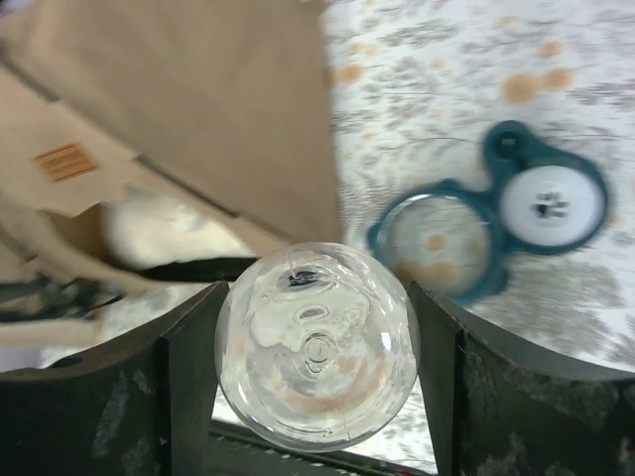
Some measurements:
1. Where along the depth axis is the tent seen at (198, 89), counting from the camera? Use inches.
15.9 inches
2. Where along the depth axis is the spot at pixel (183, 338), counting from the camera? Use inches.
3.9 inches
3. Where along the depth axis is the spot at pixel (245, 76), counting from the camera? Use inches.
17.6 inches
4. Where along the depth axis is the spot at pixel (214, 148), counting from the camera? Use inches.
15.9 inches
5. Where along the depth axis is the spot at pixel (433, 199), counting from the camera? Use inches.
19.5 inches
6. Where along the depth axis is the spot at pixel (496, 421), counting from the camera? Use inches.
2.9 inches
